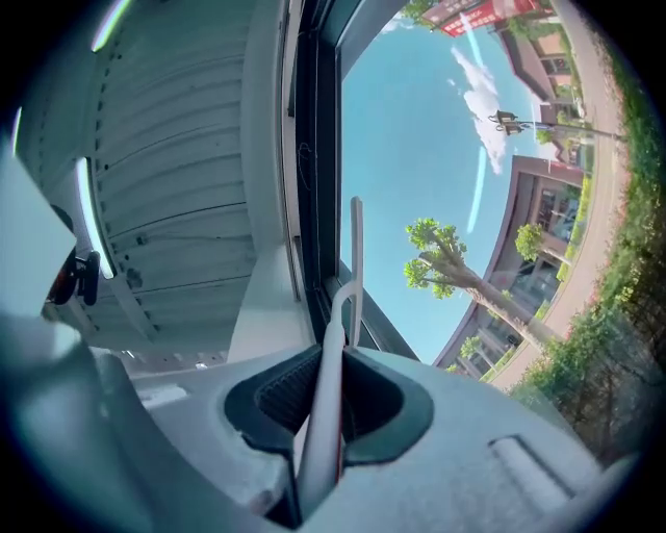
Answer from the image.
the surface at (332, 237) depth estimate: 459 mm
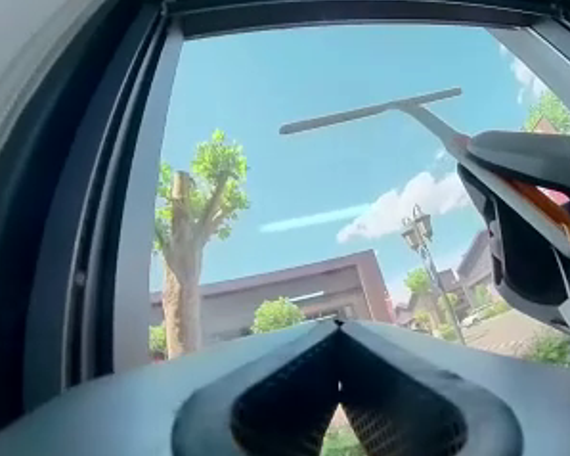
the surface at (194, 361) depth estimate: 85 mm
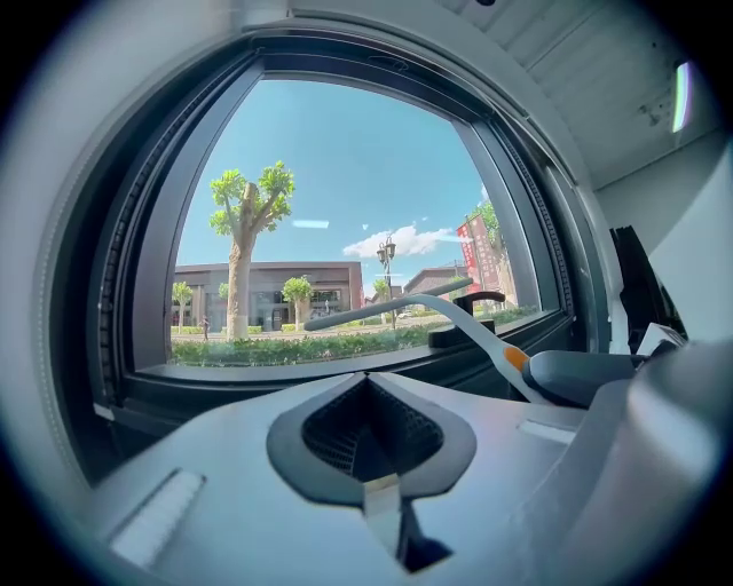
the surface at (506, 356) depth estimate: 93 mm
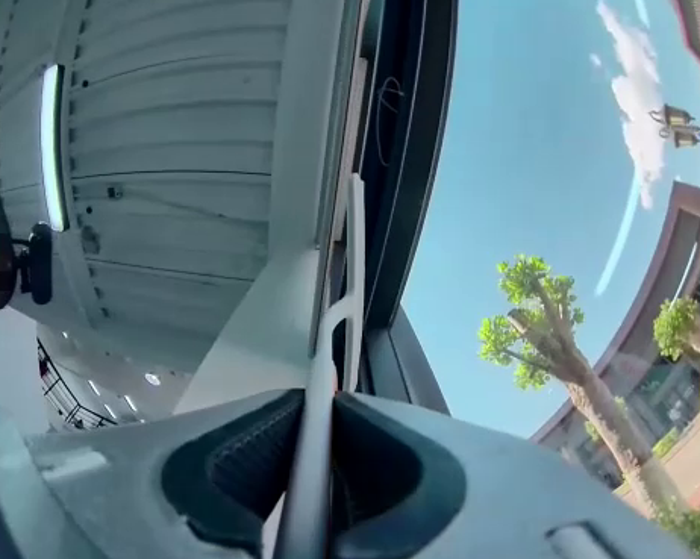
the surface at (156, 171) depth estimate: 1075 mm
